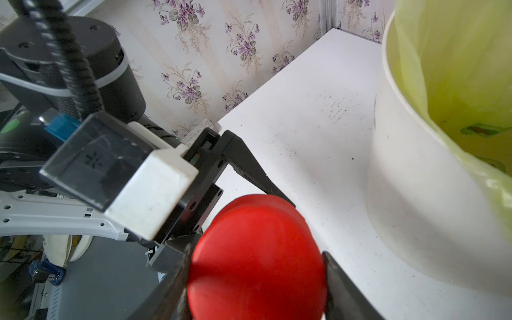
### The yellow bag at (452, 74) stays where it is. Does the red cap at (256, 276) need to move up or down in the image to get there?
up

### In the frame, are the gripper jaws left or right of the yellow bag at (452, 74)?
left

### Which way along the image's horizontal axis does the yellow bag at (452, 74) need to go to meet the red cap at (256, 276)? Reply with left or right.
left

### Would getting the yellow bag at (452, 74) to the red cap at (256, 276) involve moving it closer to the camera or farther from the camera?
closer

